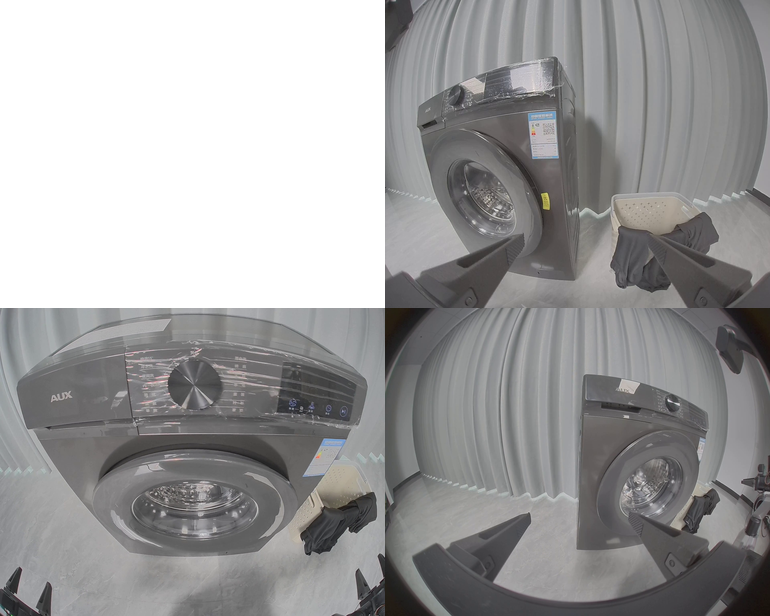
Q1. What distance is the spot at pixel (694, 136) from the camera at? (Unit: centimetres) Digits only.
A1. 81.3

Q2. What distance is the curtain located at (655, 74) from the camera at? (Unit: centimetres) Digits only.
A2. 73.3

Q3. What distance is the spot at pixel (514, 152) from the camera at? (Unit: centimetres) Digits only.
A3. 31.8

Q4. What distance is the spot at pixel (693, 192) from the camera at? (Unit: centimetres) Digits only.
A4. 85.4

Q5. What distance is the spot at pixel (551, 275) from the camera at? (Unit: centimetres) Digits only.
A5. 44.7

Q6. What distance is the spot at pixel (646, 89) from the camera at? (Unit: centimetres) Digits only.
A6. 76.5

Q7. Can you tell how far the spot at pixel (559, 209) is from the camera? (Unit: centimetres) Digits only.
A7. 34.9

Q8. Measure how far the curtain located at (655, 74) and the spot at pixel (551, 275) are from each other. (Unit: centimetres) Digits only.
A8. 127.2

